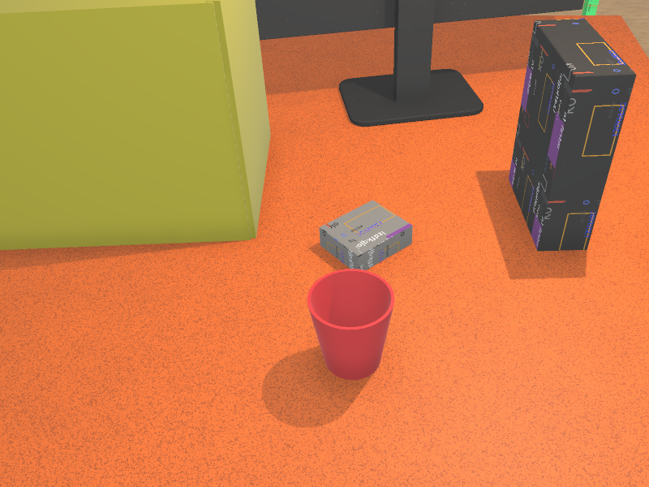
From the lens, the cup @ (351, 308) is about 60cm away.
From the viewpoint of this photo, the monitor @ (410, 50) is 96cm away.
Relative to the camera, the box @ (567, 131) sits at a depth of 62cm.
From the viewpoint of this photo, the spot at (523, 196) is 76cm away.
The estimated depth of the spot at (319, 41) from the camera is 127cm.
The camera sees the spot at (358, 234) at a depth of 71cm.
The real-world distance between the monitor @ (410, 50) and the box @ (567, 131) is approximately 41cm.
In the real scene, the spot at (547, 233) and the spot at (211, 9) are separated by 43cm, point to point.
